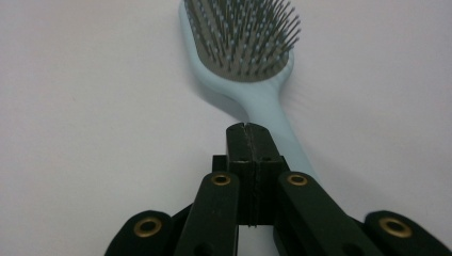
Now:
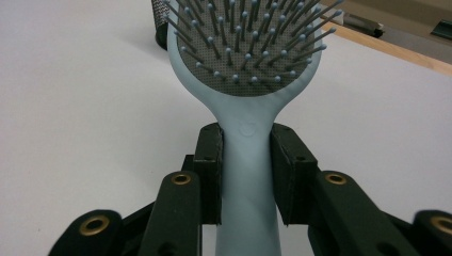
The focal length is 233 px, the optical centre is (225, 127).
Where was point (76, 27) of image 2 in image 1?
out of view
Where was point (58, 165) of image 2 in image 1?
[83, 55]
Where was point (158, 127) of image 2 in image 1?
[173, 22]
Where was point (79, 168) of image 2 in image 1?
[103, 56]
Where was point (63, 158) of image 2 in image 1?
[87, 49]
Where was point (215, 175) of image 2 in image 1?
on the gripper
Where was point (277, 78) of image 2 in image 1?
moved
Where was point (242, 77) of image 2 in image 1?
moved
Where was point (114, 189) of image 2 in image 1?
[139, 73]
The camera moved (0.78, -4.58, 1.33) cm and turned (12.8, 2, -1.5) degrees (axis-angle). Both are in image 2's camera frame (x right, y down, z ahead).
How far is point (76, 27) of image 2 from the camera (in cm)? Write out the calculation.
In image 1: out of view, so can't triangulate
Depth ≈ 29.5 cm
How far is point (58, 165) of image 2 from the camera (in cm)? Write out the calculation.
In image 1: (83, 55)
Lens distortion: small
With the camera's turn undone = (83, 55) rotated by (-12.8, -2, 1.5) degrees = (79, 105)
Parallax in y = 105 - 165 = -60 px
Pixels from centre = 105 - 127 = -22 px
Depth = (focal length · move down - pixels from centre · move ahead) / parallax = (233 · (-4.58) - (-22) · 1.33) / (-60) = (-1067.14 - (-29.26)) / (-60) = -1037.88 / (-60) = 17.3 cm
